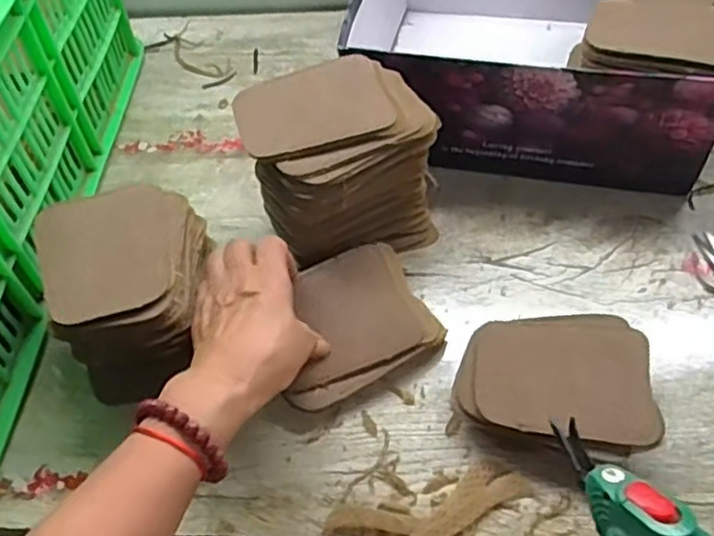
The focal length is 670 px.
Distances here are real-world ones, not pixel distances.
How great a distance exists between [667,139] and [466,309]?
21.2 cm

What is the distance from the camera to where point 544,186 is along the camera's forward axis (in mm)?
607

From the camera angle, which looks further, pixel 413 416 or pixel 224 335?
pixel 413 416

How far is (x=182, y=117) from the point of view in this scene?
709mm

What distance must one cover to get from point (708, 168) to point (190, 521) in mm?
518

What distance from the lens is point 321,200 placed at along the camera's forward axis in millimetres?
490

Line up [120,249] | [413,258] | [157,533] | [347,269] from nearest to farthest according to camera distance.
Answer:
[157,533]
[120,249]
[347,269]
[413,258]

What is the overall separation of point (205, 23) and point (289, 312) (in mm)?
532

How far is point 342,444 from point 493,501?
108 mm

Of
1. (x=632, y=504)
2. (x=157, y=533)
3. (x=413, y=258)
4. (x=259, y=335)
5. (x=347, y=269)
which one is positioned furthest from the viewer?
(x=413, y=258)

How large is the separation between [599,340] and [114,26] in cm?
57.2

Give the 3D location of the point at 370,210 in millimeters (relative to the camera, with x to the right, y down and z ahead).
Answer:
(11, -46, 541)

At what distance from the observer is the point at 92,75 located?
2.120 feet

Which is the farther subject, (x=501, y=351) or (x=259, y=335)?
(x=501, y=351)

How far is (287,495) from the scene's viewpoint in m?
0.446

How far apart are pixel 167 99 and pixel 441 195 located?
0.328 metres

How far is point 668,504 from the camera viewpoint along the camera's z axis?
0.292 metres

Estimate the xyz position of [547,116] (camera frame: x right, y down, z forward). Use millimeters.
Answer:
(157, -124, 552)

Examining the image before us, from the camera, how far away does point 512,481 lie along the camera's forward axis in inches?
17.32

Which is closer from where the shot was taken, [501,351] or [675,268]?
[501,351]

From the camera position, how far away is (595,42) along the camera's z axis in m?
0.539

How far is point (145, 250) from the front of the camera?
1.478ft

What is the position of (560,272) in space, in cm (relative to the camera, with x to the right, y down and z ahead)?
(16.5, 0.3, 54.5)
